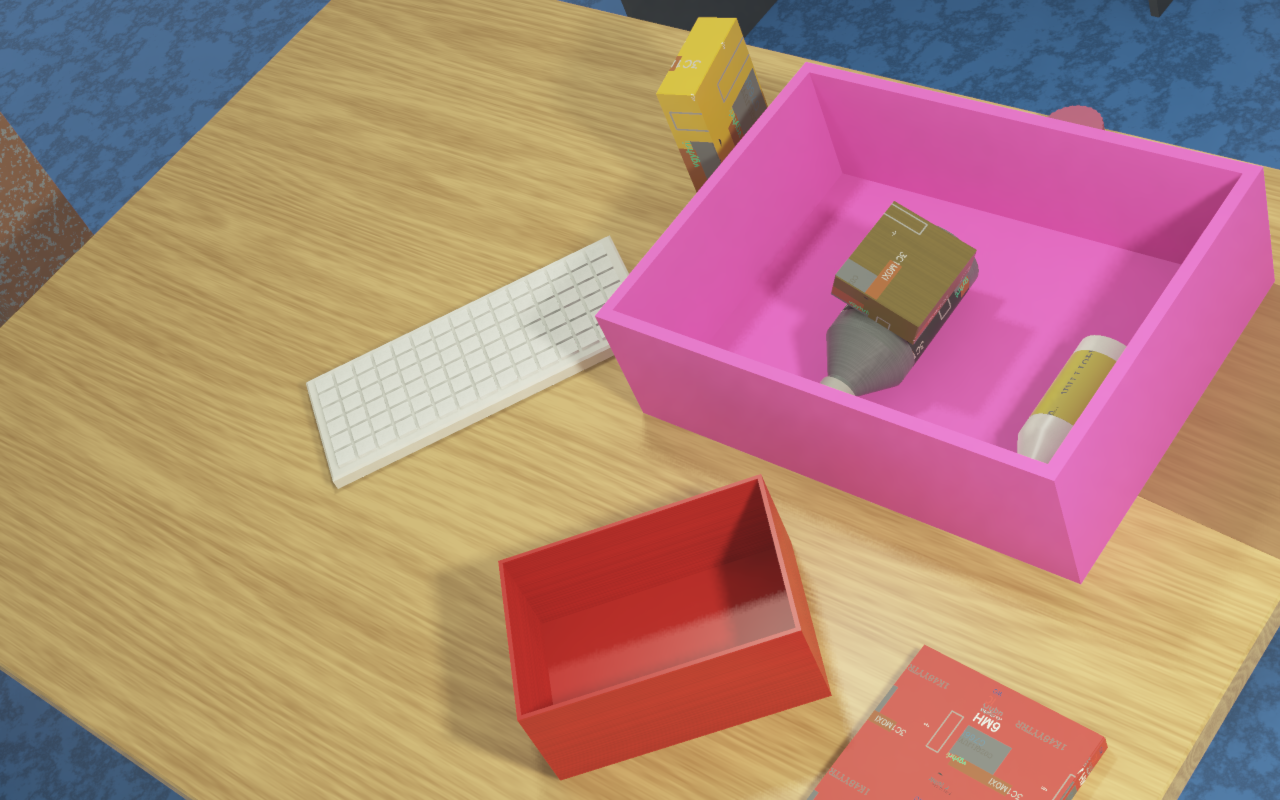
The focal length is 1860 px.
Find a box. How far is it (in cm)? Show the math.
Pixel: (903, 272)
Opposite edges: (859, 244), (947, 298)
Apparent size = √((947 - 859)² + (298 - 244)²) = 103 px
Real size ≈ 7.8 cm
Distance = focal length · real size / apparent size = 1860 · 7.8 / 103 = 140.9 cm
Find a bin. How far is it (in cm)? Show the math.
Pixel: (656, 622)
Opposite edges: (512, 673), (801, 583)
Apparent size = √((801 - 512)² + (673 - 583)²) = 303 px
Real size ≈ 21.0 cm
Distance = focal length · real size / apparent size = 1860 · 21.0 / 303 = 128.9 cm
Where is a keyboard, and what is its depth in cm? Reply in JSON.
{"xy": [466, 364], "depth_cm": 159.9}
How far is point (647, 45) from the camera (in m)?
1.830
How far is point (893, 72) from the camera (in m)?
2.882
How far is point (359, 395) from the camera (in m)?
1.613
